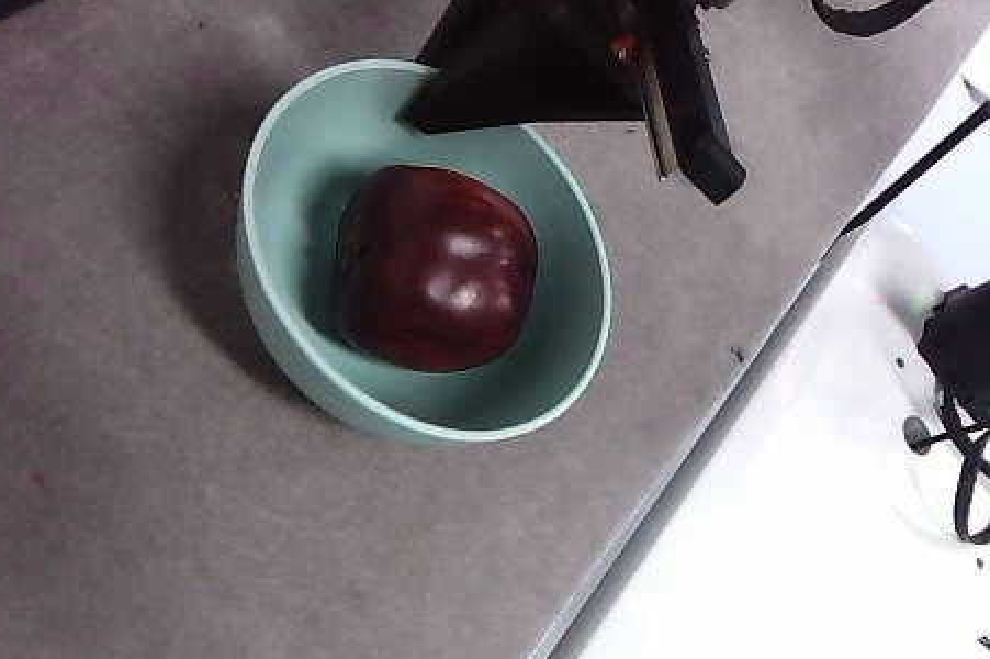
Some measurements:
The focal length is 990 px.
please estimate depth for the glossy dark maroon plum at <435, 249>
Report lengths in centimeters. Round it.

About 29 centimeters.

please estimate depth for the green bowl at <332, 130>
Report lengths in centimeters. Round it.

About 31 centimeters.

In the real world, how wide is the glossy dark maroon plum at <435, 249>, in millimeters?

About 60 millimeters.

